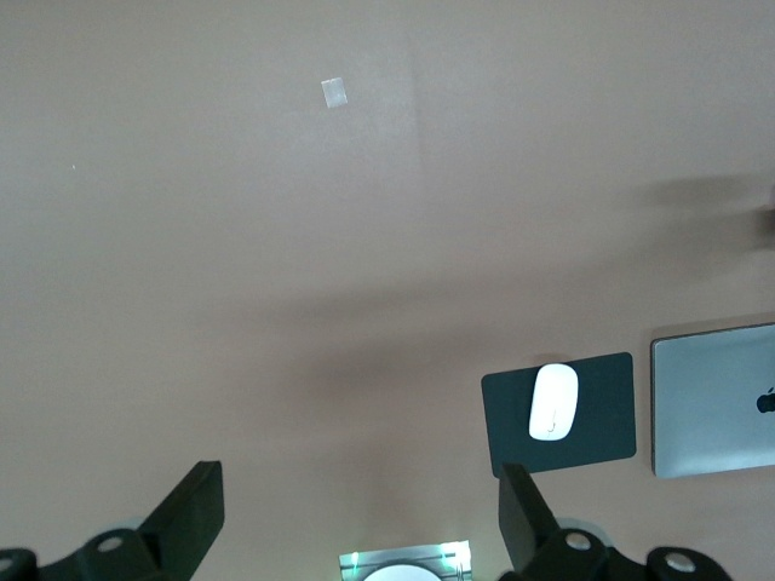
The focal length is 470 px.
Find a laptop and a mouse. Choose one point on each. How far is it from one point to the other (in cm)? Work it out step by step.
Laptop: pixel (711, 378), depth: about 63.5 cm
Mouse: pixel (555, 393), depth: about 62.6 cm
Difference in the image plane: about 21.9 cm
Depth difference = 63.5 - 62.6 = 0.9 cm
Total distance = sqrt(difference in the image plane^2 + depth difference^2) = sqrt(21.9^2 + 0.9^2) = 21.9 cm
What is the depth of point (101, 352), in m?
0.62
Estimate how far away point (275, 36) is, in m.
0.53
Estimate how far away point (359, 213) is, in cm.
58.2
